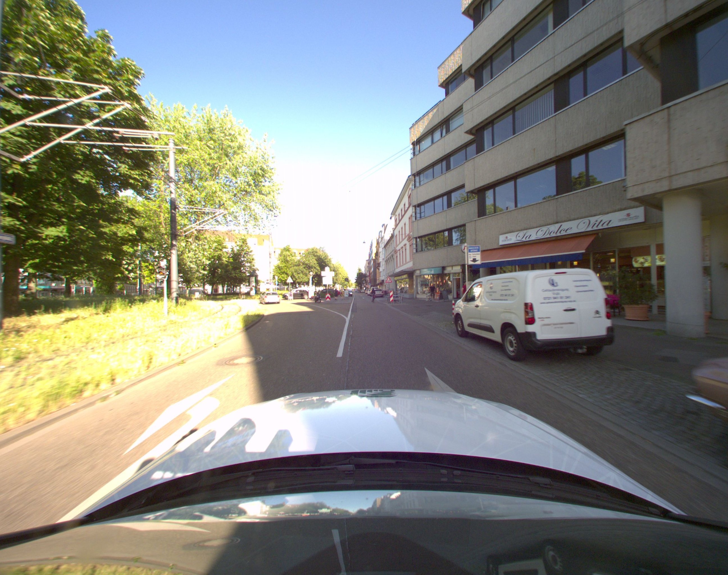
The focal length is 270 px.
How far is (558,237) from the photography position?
12964 millimetres

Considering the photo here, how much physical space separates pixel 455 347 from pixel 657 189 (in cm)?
624

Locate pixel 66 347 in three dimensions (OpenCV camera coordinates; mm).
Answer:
(-8343, 1666, 7509)

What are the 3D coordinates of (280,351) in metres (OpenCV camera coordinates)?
(-2.19, 1.61, 6.74)

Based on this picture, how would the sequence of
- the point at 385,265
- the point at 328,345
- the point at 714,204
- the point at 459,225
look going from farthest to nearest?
the point at 385,265 > the point at 459,225 > the point at 714,204 > the point at 328,345

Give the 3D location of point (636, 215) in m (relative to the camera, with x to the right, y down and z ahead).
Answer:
(10.22, -2.67, 10.42)

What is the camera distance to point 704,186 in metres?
6.40

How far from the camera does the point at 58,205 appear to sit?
33.8 feet

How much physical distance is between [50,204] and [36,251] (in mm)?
2528

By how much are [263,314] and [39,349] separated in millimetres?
10169

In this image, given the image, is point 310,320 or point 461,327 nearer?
point 461,327

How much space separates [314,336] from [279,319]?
6.18 metres

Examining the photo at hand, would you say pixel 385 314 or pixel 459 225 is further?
pixel 459 225

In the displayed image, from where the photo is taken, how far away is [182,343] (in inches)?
256

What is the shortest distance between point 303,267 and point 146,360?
156ft

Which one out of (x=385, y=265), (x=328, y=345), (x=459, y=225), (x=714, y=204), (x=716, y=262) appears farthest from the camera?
(x=385, y=265)

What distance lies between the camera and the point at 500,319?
5.97 m

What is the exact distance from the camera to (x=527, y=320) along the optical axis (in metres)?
5.04

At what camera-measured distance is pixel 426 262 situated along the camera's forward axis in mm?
31729

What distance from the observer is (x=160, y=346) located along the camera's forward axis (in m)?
6.16

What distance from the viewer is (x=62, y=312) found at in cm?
1207

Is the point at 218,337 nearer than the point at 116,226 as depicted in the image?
Yes

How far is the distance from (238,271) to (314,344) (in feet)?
167
